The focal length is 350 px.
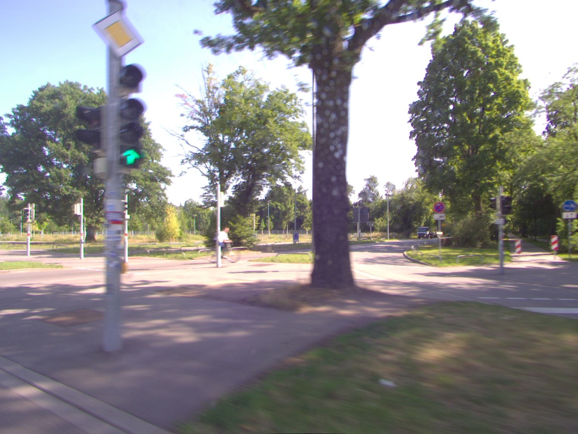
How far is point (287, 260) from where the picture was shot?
1779cm

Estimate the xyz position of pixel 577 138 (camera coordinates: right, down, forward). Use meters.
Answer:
(18.18, -4.76, 21.64)

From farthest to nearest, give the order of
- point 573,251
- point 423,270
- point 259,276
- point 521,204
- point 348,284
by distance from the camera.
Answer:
1. point 521,204
2. point 573,251
3. point 423,270
4. point 259,276
5. point 348,284

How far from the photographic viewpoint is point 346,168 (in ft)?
26.0

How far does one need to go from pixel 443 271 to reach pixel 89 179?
49.4m

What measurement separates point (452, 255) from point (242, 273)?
15.9 metres

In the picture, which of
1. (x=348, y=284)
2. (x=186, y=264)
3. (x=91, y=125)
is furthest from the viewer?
(x=186, y=264)

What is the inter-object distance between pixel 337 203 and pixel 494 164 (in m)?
28.5

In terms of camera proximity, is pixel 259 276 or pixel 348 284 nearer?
pixel 348 284

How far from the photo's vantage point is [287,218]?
58.7 metres

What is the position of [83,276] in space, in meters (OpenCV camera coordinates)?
(-7.13, 2.01, 12.68)

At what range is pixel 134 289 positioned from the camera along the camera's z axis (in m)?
8.87

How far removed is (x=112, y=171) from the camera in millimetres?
50387

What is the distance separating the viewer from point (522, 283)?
11912mm

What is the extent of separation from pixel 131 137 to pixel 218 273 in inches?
354

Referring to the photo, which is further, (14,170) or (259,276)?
(14,170)

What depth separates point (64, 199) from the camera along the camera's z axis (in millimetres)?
45552

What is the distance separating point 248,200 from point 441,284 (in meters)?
19.3

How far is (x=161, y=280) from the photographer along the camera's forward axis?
10749mm

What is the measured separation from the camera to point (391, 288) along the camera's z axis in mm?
9308

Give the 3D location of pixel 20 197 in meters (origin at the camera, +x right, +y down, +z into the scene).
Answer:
(-30.46, -2.08, 41.89)

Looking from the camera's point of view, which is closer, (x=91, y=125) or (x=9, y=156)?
(x=91, y=125)

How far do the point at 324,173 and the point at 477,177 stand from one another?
26.3 metres
